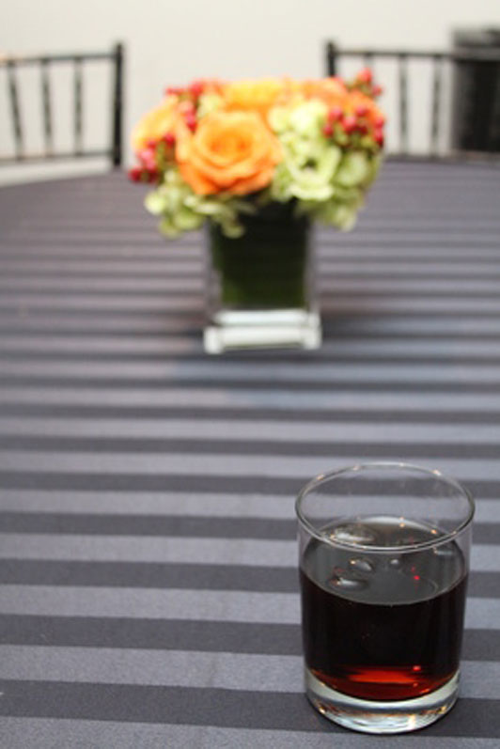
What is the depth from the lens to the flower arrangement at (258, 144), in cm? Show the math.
Edges: (133, 166), (384, 150)
Actual span across the view ~ 25.3 cm
Span in the image = sqrt((384 - 133)**2 + (166 - 150)**2) = 252 px
Focal length ~ 1140 px
Distance from the camera = focal length * actual span / span in the image = 1140 * 25.3 / 252 = 114.5 cm
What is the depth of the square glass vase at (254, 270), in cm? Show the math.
Edges: (263, 207), (263, 348)
Actual span across the view ~ 15.0 cm
Span in the image = 348 - 207 = 141 px
Distance from the camera = focal length * actual span / span in the image = 1140 * 15.0 / 141 = 121.3 cm
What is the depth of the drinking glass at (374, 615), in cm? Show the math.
Edges: (384, 461), (384, 734)
Actual span across the view ~ 14.4 cm
Span in the image = 734 - 461 = 273 px
Distance from the camera = focal length * actual span / span in the image = 1140 * 14.4 / 273 = 60.1 cm
